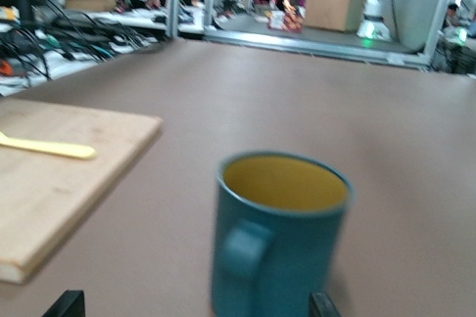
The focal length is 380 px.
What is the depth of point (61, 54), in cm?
97.2
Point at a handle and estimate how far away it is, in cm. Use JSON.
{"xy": [246, 244], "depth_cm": 18.1}
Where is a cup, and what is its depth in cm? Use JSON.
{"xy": [288, 258], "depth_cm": 19.2}
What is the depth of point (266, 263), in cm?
19.4
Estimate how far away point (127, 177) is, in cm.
40.5
